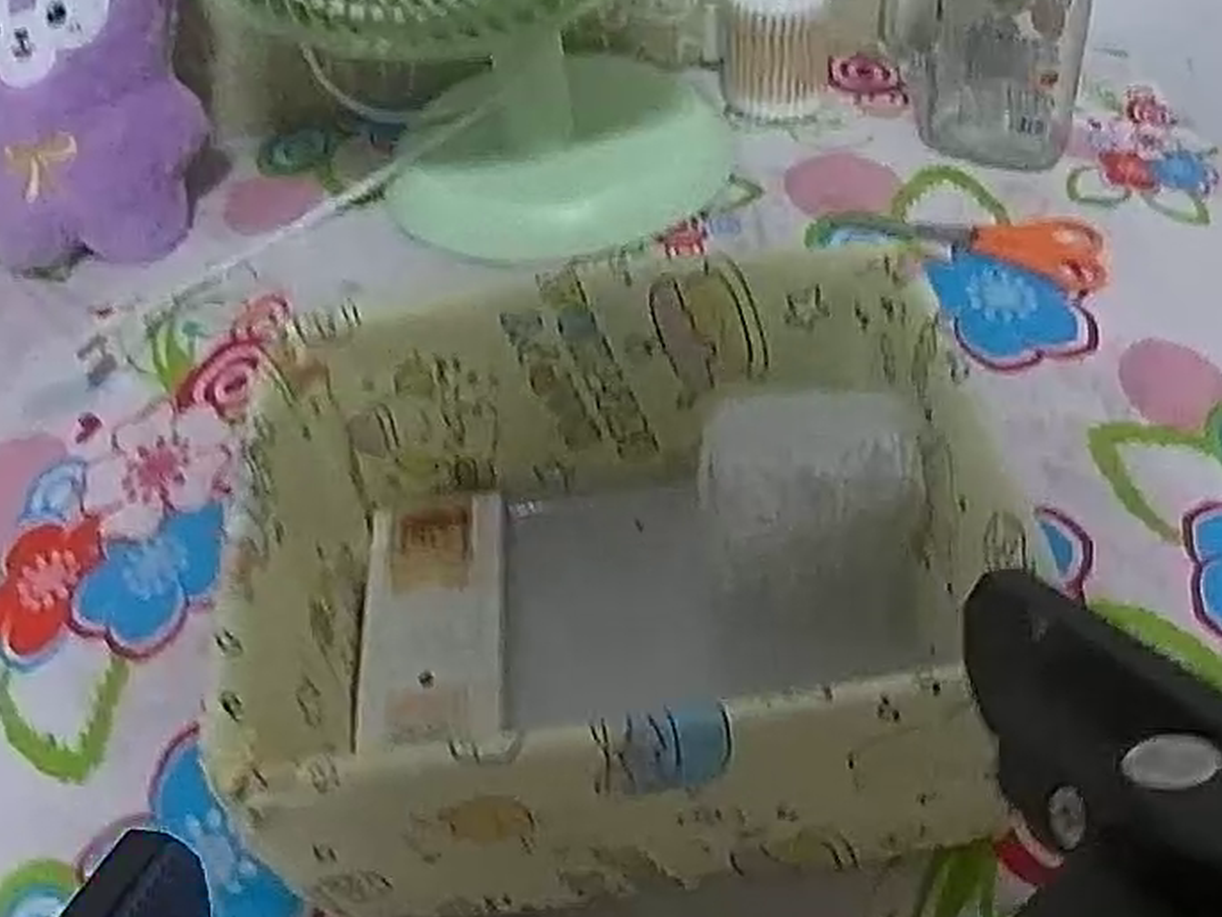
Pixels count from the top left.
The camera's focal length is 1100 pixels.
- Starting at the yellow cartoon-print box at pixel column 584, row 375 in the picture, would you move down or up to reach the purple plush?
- up
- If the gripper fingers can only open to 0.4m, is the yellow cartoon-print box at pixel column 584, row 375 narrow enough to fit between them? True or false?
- true
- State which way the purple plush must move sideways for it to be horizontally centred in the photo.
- right
